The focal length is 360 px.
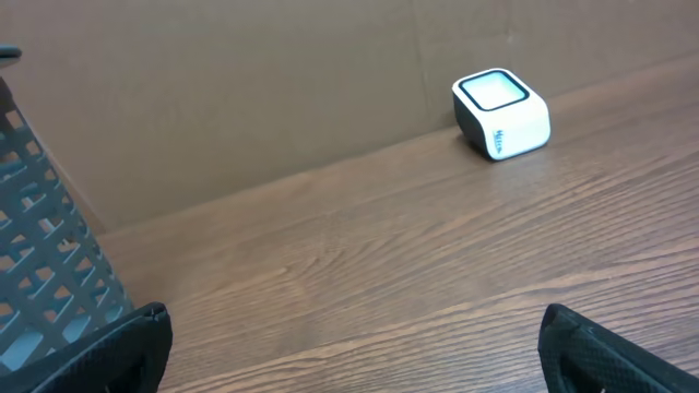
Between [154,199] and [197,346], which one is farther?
[154,199]

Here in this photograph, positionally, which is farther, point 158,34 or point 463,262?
point 158,34

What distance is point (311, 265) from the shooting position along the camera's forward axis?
39.8 centimetres

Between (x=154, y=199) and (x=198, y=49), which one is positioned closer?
(x=198, y=49)

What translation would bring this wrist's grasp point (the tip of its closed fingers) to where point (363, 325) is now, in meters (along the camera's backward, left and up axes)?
(-0.212, -0.012, -0.077)

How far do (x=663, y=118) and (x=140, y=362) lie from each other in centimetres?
60.2

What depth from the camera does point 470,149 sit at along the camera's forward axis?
52.8 cm

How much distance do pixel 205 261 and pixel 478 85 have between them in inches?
17.65

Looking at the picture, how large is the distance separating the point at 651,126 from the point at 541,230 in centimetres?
25.3

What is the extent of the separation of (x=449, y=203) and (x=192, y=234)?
1.267 ft

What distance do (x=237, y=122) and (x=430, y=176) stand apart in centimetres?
33.8

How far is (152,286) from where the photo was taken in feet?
1.49

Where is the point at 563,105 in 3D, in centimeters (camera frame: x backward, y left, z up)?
(-56.6, -34.1, 14.9)

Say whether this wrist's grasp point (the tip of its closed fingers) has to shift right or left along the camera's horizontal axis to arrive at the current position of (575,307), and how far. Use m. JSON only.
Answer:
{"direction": "right", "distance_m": 0.171}

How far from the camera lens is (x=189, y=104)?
0.58 m

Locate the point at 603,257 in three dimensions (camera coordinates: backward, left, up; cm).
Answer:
(-29.7, -21.4, -5.0)

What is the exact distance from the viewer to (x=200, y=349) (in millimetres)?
337

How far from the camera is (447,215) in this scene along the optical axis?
1.338ft

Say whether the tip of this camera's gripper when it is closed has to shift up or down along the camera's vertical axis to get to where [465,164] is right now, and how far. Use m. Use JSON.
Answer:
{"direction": "up", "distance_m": 0.081}

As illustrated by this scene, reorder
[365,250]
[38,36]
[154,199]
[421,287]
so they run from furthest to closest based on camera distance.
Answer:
[154,199] > [38,36] > [365,250] > [421,287]

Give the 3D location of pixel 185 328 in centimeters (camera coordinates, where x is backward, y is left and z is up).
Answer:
(-36.8, 17.3, -13.6)

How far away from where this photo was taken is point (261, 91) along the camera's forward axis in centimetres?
58.2

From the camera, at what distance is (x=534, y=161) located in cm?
45.3

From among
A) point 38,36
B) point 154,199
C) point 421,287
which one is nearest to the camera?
point 421,287

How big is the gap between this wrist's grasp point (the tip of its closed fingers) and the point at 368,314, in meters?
0.23

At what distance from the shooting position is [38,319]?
22.7 centimetres

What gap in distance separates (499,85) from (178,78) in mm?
491
